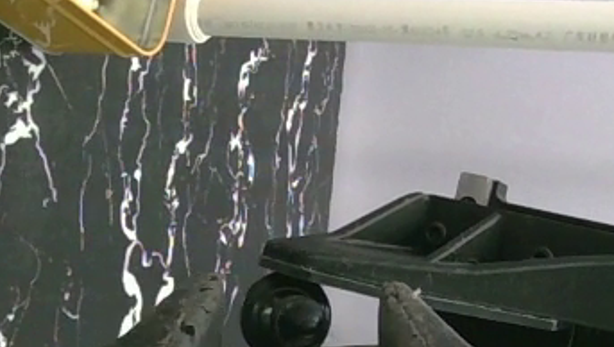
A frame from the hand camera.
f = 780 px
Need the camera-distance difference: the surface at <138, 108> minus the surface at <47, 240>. Around 7.3 centimeters.
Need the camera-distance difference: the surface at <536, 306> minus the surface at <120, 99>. Around -29.6 centimeters.
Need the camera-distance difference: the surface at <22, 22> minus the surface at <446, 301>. Around 19.5 centimeters.
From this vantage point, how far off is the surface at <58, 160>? Around 41.7 centimeters.
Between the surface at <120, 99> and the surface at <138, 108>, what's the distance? Around 2.2 centimeters.
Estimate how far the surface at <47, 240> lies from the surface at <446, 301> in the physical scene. Around 30.0 centimeters.
